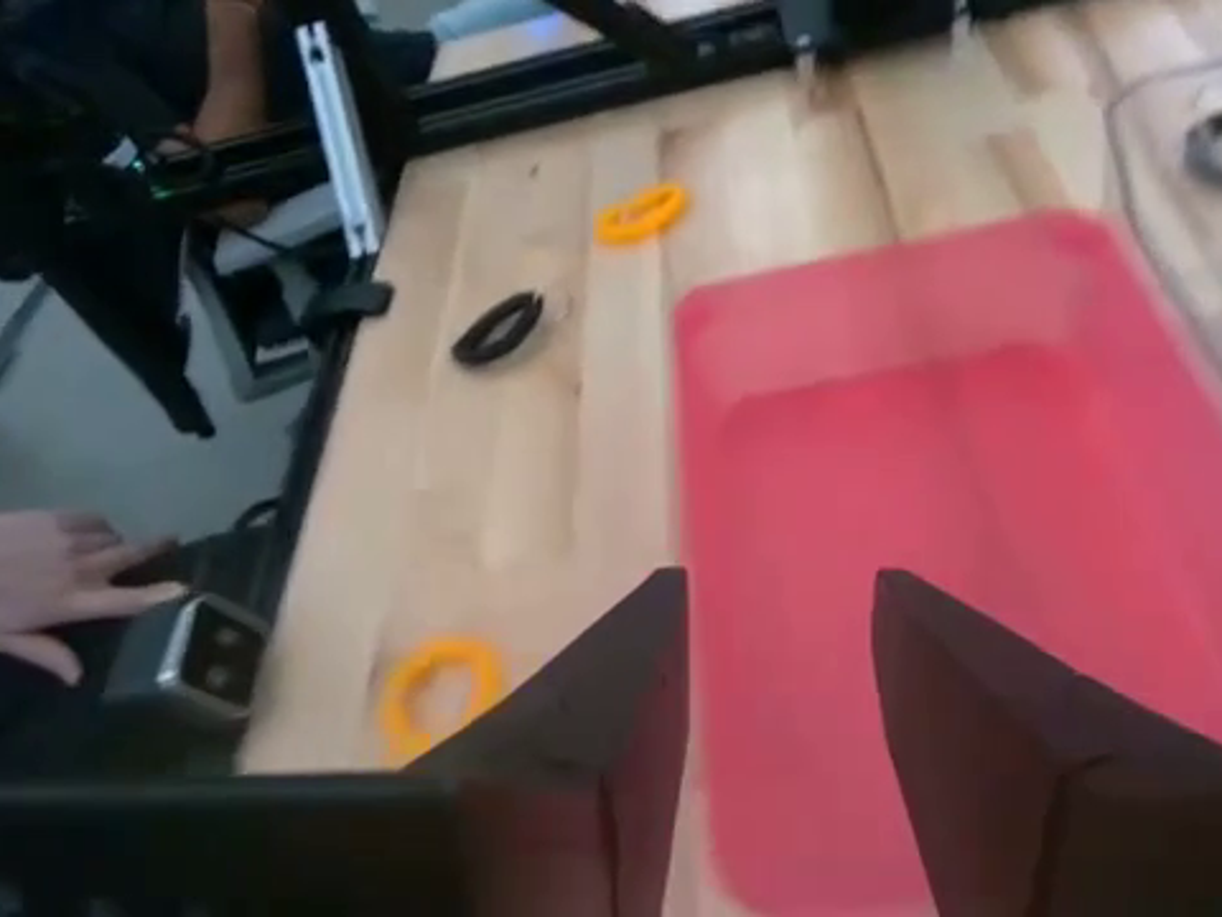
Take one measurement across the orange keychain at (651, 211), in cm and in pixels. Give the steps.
Real span ≈ 6.1 cm
Edge pixels: (596, 237), (686, 195)
Span in the image = √((686 − 596)² + (237 − 195)²) = 99 px
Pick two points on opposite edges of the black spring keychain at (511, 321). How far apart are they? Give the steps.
Real span ≈ 5.7 cm
Edge pixels: (462, 363), (540, 298)
Span in the image = √((540 − 462)² + (363 − 298)²) = 102 px
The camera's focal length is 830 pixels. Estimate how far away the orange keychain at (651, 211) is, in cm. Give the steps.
Distance = focal length × real span / span in the image = 830 × 6.1 / 99 = 51.1 cm
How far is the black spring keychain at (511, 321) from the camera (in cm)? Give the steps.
Distance = focal length × real span / span in the image = 830 × 5.7 / 102 = 46.4 cm
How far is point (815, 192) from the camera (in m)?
0.49
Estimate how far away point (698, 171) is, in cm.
52.9
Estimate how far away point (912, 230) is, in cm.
45.4
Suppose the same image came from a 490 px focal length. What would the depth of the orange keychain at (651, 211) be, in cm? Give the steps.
Distance = focal length × real span / span in the image = 490 × 6.1 / 99 = 30.2 cm
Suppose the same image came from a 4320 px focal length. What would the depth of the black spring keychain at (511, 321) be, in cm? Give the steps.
Distance = focal length × real span / span in the image = 4320 × 5.7 / 102 = 241.4 cm
